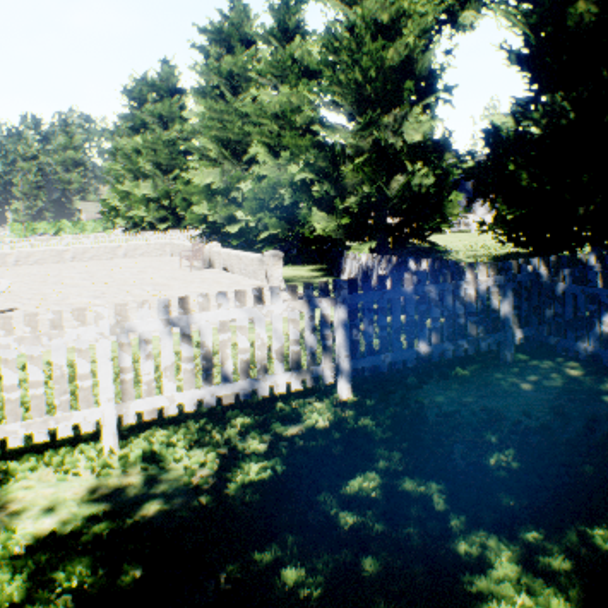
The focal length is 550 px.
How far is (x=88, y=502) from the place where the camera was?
4.71 meters

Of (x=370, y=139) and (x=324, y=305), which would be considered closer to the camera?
(x=324, y=305)

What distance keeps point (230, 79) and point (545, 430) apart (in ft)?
75.7

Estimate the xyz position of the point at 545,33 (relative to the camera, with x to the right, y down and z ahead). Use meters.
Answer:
(4.97, -5.58, 10.61)

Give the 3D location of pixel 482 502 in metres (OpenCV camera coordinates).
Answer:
(1.35, 1.48, 4.26)

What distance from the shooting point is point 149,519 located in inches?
174

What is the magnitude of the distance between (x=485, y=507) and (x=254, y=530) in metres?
1.68

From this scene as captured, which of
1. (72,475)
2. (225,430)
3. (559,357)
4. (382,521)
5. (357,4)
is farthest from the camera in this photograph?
(357,4)

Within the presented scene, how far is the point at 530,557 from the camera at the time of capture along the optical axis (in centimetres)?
360

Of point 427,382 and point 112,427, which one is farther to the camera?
point 427,382

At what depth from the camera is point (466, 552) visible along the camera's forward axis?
366cm

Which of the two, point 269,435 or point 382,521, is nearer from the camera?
point 382,521

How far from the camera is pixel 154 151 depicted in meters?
34.9

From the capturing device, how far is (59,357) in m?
5.38

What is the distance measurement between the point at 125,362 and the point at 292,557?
9.02 ft

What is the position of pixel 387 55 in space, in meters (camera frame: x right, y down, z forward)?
(2.39, -7.09, 14.90)

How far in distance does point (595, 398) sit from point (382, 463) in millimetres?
3046

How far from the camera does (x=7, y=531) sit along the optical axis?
433 cm

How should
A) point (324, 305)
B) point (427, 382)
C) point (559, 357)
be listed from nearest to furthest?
point (324, 305), point (427, 382), point (559, 357)

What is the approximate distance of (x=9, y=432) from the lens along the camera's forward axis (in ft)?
17.3

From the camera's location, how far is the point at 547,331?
8.12 metres

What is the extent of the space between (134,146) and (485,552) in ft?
145

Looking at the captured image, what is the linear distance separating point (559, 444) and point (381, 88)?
12.8 m
